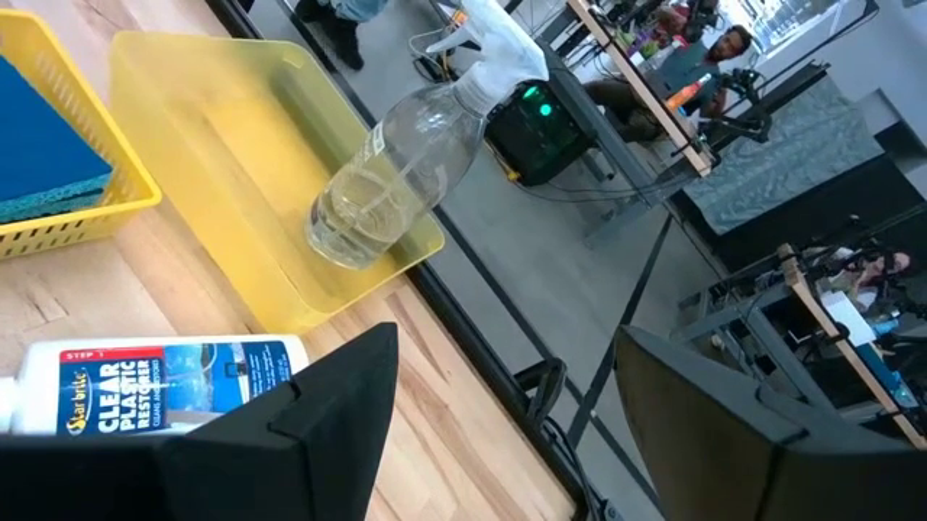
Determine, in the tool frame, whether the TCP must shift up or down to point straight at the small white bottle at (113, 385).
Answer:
down
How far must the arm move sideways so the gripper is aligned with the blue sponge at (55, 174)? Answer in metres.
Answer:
0.245 to the left
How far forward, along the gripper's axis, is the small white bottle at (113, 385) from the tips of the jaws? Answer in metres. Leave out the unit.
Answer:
0.117
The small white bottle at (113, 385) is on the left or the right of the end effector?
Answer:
left
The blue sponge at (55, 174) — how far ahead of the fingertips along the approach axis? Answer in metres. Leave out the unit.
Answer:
0.173
